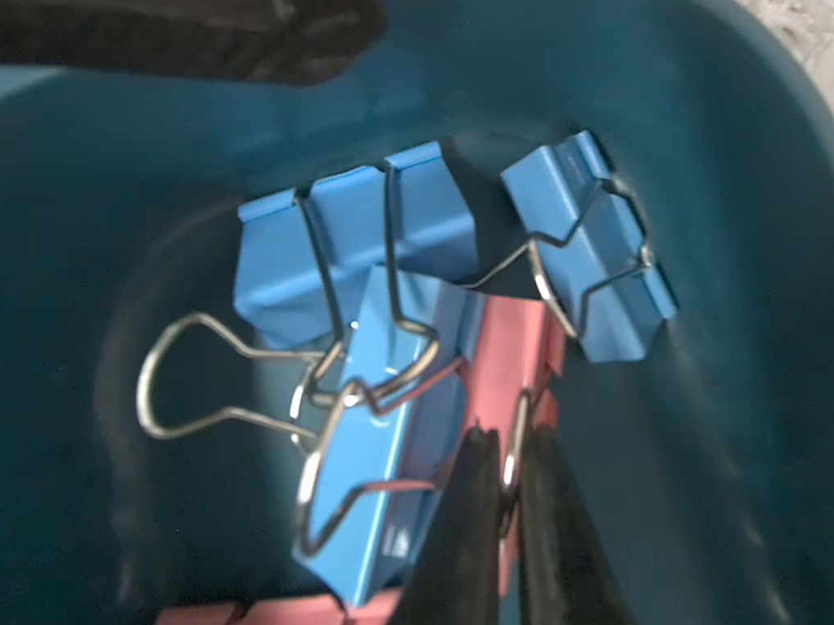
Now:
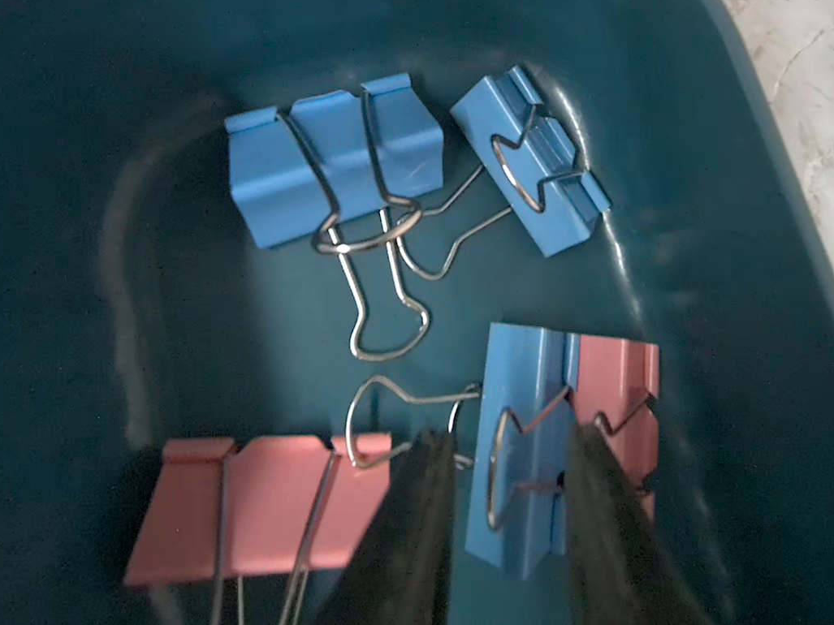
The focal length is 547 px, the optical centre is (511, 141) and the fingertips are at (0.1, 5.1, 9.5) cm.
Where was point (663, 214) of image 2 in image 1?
[741, 315]
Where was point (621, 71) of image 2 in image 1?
[683, 149]
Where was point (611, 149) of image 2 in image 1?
[677, 239]
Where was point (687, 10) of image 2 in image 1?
[754, 76]
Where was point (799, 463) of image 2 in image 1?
out of view
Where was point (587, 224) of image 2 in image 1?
[643, 336]
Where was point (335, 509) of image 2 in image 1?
out of view
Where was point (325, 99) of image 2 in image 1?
[347, 177]
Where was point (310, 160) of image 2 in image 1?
[321, 261]
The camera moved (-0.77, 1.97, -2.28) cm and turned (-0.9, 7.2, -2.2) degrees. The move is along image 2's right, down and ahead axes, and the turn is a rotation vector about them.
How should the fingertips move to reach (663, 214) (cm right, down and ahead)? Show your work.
In image 1: (741, 315)
Lens distortion: small
Corrected for the turn = (741, 315) rotated by (0.9, -7.2, 2.2) degrees = (657, 305)
Shift in y = 305 - 214 = 91 px
Pixels from centre = 305 - 141 = 164 px
Depth = (focal length * move down - pixels from centre * move ahead) / shift = (547 * 1.97 - 164 * (-2.28)) / 91 = (1077.59 - (-373.92)) / 91 = 1451.51 / 91 = 16.0 cm
Right of the camera = (x - centre x) * depth / focal length = (663 - 511) * 16.0 / 547 = 4.4 cm
Down from the camera = (y - centre y) * depth / focal length = (214 - 141) * 16.0 / 547 = 2.1 cm
Offset = (right, down, depth) - fingertips = (4.4, 2.1, 16.0) - (0.1, 5.1, 9.5) = (4.3, -3.0, 6.5) cm
Is that point where the fingertips would close? no
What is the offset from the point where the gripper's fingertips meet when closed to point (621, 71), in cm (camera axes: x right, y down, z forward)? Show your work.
In image 1: (683, 149)
Lens distortion: small
Corrected for the turn = (683, 149) rotated by (0.9, -7.2, 2.2) degrees = (610, 145)
Shift in y = 145 - 71 = 74 px
Pixels from centre = 145 - 141 = 4 px
Depth = (focal length * move down - pixels from centre * move ahead) / shift = (547 * 1.97 - 4 * (-2.28)) / 74 = (1077.59 - (-9.12)) / 74 = 1086.71 / 74 = 14.7 cm
Right of the camera = (x - centre x) * depth / focal length = (621 - 511) * 14.7 / 547 = 3.0 cm
Down from the camera = (y - centre y) * depth / focal length = (71 - 141) * 14.7 / 547 = -1.9 cm
Offset = (right, down, depth) - fingertips = (3.0, -1.9, 14.7) - (0.1, 5.1, 9.5) = (2.9, -7.0, 5.2) cm
Is that point where the fingertips would close? no
